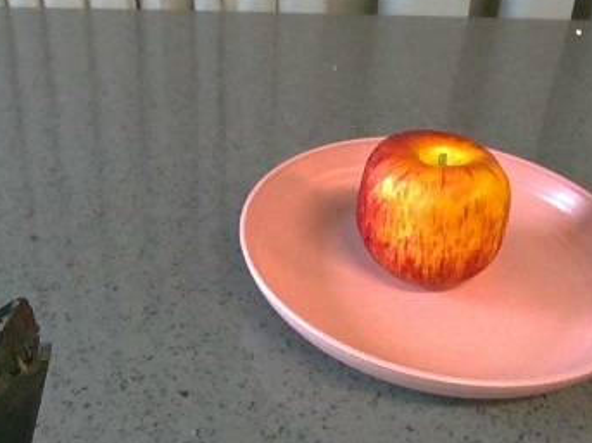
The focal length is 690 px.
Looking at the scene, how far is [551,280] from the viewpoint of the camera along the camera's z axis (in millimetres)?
352

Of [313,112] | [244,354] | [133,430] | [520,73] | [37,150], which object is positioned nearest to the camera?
[133,430]

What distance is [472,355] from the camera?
1.007 feet

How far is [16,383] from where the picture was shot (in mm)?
89

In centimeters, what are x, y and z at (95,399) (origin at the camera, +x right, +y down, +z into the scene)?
(-8.1, 7.2, 28.0)

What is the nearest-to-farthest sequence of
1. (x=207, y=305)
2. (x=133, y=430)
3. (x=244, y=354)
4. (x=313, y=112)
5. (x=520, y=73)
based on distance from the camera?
(x=133, y=430)
(x=244, y=354)
(x=207, y=305)
(x=313, y=112)
(x=520, y=73)

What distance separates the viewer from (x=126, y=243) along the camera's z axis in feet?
1.207

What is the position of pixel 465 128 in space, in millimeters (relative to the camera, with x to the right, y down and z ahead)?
(123, -69, 509)

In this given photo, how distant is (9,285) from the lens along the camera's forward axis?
1.098ft

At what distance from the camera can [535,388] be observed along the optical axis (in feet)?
0.874

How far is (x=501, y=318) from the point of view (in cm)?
32.9

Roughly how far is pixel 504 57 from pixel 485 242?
1.227 feet

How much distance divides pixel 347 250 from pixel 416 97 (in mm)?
231

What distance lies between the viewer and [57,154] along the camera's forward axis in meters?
0.445

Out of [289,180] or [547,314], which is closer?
[547,314]

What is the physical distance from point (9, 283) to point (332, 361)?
6.40 inches

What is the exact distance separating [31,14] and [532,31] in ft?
1.696

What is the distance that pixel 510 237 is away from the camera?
377 millimetres

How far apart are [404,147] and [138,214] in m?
0.158

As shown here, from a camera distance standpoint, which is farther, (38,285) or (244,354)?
(38,285)

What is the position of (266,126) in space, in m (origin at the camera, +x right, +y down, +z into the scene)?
(-0.021, -0.069, 0.495)

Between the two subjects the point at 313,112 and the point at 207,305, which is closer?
the point at 207,305

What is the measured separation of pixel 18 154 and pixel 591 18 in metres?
0.628
